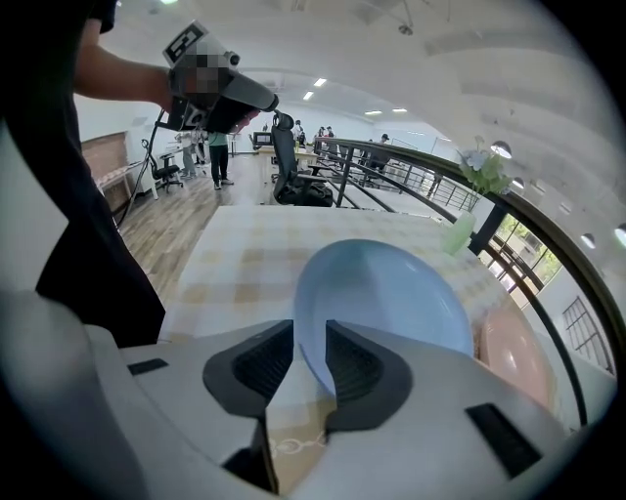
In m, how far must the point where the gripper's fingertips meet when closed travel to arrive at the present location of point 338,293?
0.102

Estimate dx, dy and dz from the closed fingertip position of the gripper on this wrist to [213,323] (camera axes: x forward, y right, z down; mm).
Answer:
(32, -104, 33)

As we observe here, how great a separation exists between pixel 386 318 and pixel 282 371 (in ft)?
0.493

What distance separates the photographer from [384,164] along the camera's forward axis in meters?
3.166

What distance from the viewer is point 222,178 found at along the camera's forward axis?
2.605 metres

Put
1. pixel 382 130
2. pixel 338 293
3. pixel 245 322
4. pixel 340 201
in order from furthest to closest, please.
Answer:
pixel 382 130 → pixel 340 201 → pixel 338 293 → pixel 245 322

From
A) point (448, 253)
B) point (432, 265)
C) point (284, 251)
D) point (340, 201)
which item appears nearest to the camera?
point (284, 251)

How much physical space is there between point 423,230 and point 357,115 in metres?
5.784

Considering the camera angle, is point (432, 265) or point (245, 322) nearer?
point (245, 322)

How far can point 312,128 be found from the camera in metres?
4.102

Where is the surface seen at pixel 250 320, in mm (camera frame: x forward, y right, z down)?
(151, -69, 83)

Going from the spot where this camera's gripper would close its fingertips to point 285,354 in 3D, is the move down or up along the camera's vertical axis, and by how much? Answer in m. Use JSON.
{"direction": "down", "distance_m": 0.020}

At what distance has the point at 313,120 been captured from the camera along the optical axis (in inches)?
156.26

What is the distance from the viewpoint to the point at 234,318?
148 mm

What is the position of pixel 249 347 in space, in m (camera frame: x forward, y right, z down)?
(0.065, -0.032, 0.052)

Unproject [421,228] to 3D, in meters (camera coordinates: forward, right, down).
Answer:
(0.431, 0.368, -0.068)

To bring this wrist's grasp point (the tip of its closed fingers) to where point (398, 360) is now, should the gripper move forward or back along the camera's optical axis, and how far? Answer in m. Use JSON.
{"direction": "back", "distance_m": 0.055}

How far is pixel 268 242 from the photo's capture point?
0.854 feet

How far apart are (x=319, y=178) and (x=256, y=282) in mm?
1100

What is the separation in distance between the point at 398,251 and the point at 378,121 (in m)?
6.216

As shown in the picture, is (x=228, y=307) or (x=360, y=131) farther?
(x=360, y=131)

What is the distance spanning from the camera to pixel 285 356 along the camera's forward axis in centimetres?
8.8

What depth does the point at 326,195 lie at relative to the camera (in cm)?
131.6

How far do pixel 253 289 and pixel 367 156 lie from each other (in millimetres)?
4049

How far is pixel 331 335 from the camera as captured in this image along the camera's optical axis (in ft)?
0.286

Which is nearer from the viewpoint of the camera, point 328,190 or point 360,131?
point 328,190

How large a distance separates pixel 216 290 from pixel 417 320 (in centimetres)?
28.0
